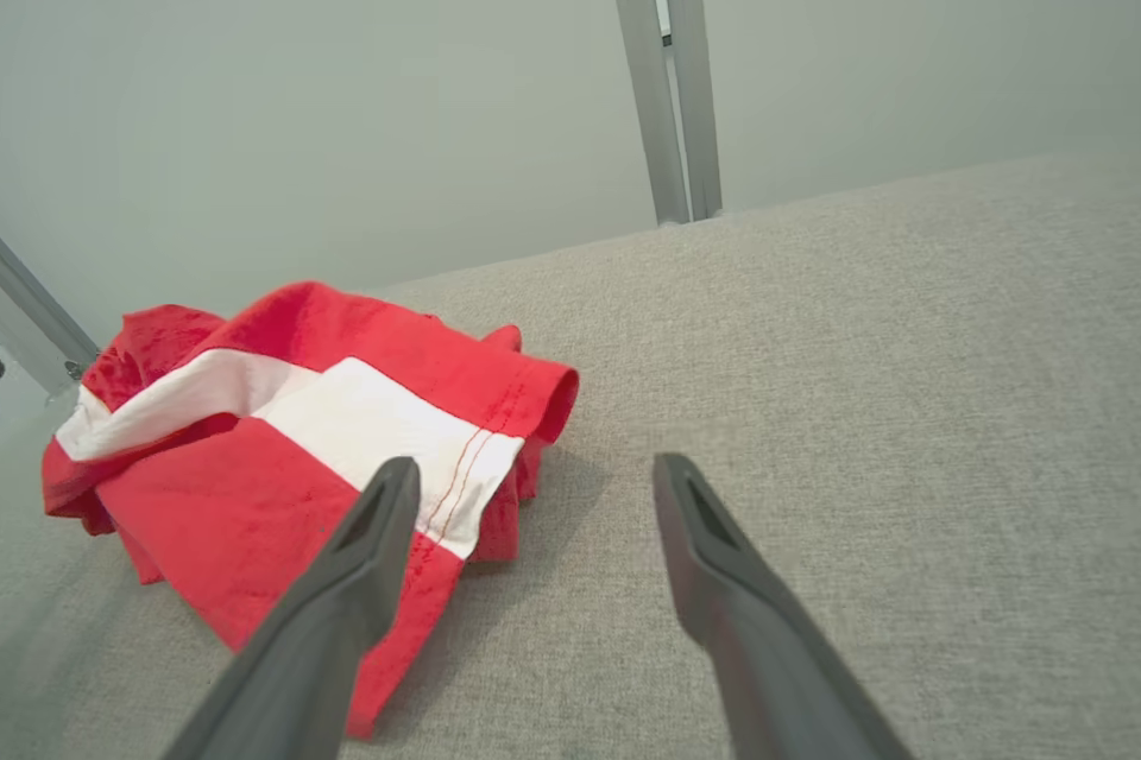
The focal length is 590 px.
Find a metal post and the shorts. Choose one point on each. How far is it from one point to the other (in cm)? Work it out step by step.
Metal post: at (660, 107), depth: about 59.8 cm
Shorts: at (278, 475), depth: about 19.7 cm
Difference in the image plane: about 41.3 cm
Depth difference = 59.8 - 19.7 = 40.1 cm
Total distance = sqrt(difference in the image plane^2 + depth difference^2) = sqrt(41.3^2 + 40.1^2) = 57.6 cm
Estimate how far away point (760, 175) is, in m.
0.62
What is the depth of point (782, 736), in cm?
6.2
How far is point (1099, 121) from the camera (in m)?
0.51
